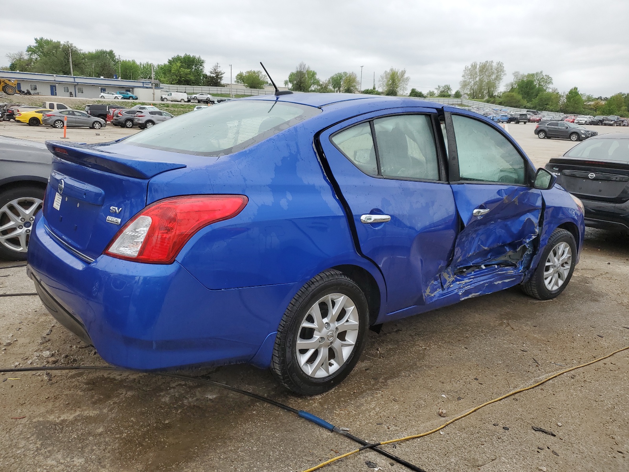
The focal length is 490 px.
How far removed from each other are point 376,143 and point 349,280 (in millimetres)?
852

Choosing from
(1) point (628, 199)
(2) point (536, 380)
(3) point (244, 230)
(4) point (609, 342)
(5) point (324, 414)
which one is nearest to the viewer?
(3) point (244, 230)

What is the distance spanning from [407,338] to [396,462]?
1431 millimetres

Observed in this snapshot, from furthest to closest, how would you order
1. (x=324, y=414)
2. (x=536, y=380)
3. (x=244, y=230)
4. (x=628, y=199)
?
1. (x=628, y=199)
2. (x=536, y=380)
3. (x=324, y=414)
4. (x=244, y=230)

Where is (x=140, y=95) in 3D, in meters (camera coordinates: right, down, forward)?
(-26.32, -21.15, 74.06)

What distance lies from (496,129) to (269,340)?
8.60 ft

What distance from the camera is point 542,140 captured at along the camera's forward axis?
40.3 meters

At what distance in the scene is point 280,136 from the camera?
256 cm

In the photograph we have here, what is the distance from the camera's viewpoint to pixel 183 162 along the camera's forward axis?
2.34 meters

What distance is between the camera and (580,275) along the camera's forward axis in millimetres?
5547

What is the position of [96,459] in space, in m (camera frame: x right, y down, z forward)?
(-0.96, 0.99, 2.17)

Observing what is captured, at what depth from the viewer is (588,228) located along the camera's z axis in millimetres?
8508

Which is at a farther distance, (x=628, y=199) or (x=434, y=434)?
(x=628, y=199)

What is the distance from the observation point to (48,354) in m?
3.07

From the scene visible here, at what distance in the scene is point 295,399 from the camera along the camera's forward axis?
274 cm

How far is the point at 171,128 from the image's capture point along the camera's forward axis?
316cm

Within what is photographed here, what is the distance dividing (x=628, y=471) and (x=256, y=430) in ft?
5.83

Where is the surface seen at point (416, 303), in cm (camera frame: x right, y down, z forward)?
(67, 45, 324)

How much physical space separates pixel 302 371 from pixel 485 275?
1.87m

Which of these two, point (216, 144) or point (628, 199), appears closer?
point (216, 144)

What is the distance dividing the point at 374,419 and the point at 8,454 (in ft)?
5.63

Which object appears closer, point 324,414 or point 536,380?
point 324,414

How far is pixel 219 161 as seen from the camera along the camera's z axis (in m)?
2.35
